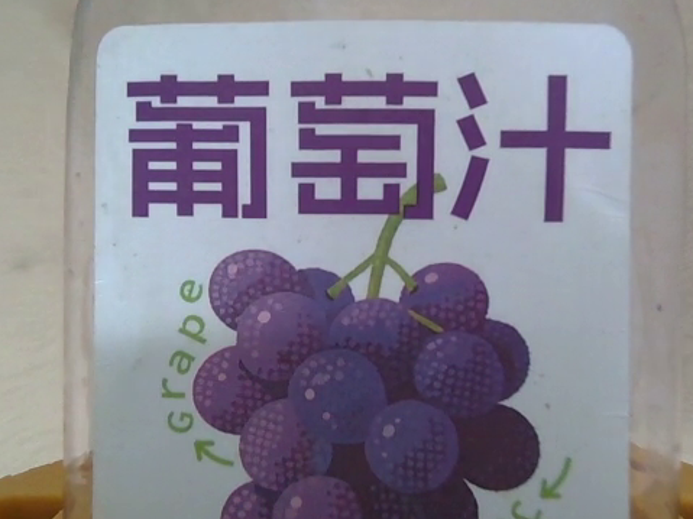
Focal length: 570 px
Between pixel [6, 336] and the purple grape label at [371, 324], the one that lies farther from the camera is pixel [6, 336].
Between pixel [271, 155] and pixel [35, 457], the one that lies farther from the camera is pixel [35, 457].
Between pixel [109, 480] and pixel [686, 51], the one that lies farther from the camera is pixel [686, 51].
